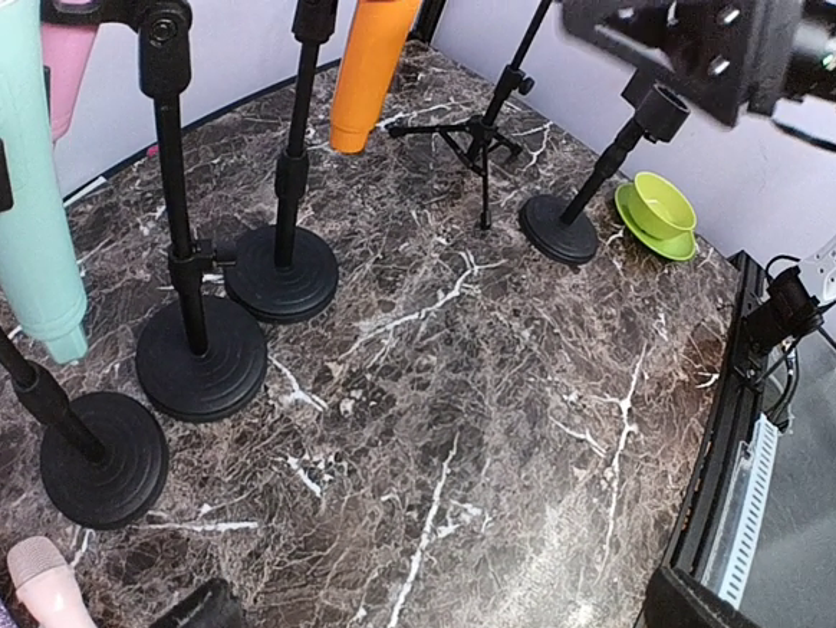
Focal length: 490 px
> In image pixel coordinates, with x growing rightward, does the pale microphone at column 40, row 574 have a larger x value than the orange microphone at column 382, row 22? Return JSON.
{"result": "no"}
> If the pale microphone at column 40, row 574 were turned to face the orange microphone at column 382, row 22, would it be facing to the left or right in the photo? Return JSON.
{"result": "right"}
